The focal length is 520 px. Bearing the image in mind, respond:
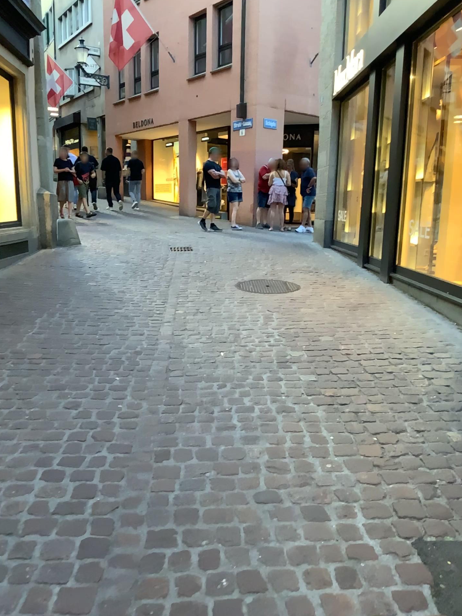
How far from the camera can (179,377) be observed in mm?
3176

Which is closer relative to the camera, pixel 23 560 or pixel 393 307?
pixel 23 560

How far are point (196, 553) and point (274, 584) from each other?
0.28m

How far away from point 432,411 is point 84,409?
5.98 ft

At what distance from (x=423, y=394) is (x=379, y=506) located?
3.73 ft

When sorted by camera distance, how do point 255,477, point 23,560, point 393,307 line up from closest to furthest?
point 23,560, point 255,477, point 393,307

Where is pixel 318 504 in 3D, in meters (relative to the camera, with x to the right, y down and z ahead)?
(0.33, 0.74, 1.97)

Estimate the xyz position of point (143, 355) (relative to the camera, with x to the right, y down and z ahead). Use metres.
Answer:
(-0.59, 0.32, 3.51)

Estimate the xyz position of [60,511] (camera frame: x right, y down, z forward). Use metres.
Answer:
(-0.63, 0.75, 1.91)

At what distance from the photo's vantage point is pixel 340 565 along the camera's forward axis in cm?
167

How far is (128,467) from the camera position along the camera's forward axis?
2204 mm

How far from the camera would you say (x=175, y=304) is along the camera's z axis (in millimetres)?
4808

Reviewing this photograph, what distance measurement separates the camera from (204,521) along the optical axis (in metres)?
1.87

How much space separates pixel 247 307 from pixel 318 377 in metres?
1.65

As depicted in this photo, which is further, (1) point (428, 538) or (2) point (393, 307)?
(2) point (393, 307)

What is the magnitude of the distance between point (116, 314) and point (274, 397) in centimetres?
201

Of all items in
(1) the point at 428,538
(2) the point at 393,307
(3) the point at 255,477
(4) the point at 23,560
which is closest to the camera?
(4) the point at 23,560

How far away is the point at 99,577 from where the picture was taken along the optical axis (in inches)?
63.7

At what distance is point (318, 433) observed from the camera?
2.52 meters

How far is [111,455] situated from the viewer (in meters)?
2.29

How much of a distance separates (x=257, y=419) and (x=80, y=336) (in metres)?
1.76

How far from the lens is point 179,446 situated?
2396mm
